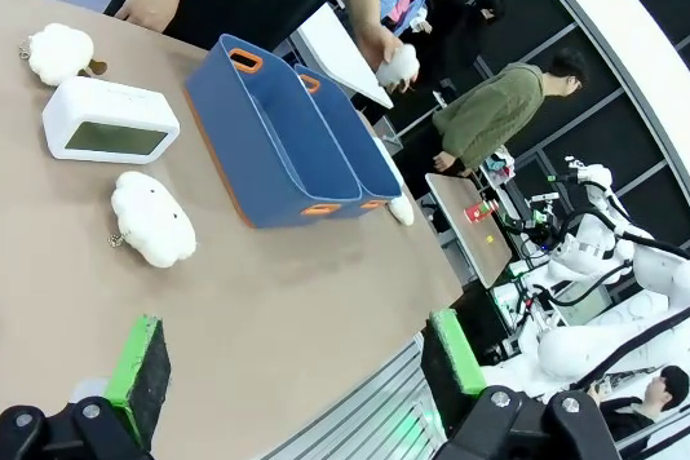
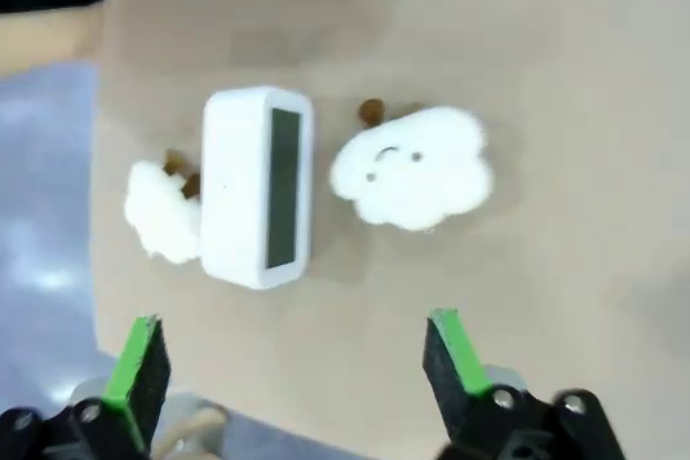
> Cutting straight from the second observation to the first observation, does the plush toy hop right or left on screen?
left
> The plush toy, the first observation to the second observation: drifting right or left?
right
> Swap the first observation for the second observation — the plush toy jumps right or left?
right
